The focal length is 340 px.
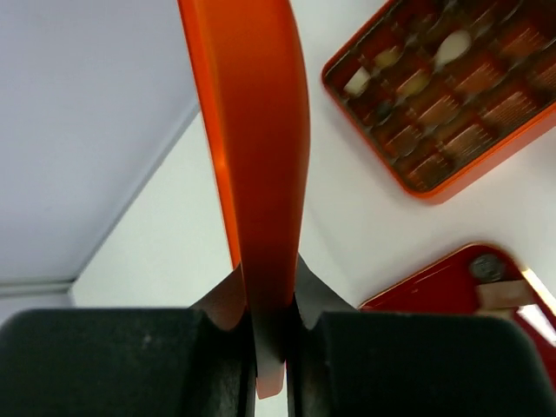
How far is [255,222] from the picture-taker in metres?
0.06

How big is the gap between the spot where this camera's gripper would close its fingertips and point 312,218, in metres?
0.27

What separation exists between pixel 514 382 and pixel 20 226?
71.4cm

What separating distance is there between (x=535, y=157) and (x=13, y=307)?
858 mm

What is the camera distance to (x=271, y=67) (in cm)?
4.5

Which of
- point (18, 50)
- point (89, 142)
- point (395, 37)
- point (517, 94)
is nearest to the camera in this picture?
point (517, 94)

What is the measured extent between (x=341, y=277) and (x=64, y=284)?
629 millimetres

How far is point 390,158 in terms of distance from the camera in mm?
342

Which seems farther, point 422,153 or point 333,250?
point 333,250

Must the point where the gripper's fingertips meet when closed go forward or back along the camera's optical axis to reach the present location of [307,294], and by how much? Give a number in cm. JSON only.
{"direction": "back", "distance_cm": 5.9}

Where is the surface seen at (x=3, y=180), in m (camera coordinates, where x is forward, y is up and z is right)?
(0.496, 0.044, -0.406)

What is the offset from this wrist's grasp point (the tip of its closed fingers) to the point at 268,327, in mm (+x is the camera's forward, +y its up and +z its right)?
(-65, -11, 1)

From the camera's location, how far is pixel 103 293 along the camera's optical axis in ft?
2.06

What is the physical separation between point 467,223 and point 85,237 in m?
0.67

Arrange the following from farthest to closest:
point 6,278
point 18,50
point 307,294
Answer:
point 6,278
point 18,50
point 307,294

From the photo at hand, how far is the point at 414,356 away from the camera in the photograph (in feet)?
0.10

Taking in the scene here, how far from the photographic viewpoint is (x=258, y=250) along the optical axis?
0.219ft

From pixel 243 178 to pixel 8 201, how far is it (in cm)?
62.9

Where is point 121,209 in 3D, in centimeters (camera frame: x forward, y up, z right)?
(63.7, 0.1, -29.6)

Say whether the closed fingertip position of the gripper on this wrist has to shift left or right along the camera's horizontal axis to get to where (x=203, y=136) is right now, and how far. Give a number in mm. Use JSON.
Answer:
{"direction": "left", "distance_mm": 115}

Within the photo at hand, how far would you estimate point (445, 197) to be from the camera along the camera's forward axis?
1.095 feet

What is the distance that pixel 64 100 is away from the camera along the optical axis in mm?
461

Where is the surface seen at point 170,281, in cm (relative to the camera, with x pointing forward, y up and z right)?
(53.6, -11.1, -17.0)

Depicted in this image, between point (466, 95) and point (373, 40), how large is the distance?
4.28 inches

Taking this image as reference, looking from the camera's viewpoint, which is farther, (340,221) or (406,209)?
(340,221)

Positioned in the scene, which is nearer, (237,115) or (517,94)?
(237,115)

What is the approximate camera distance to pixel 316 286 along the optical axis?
0.10m
